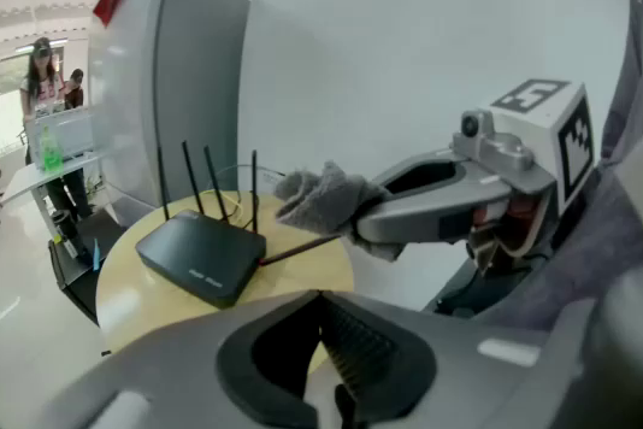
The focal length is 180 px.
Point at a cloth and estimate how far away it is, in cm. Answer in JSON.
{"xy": [320, 204], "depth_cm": 10.4}
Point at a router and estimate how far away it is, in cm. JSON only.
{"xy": [211, 258], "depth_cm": 31.7}
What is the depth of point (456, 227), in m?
0.095
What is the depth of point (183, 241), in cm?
33.2
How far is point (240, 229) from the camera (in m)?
0.406
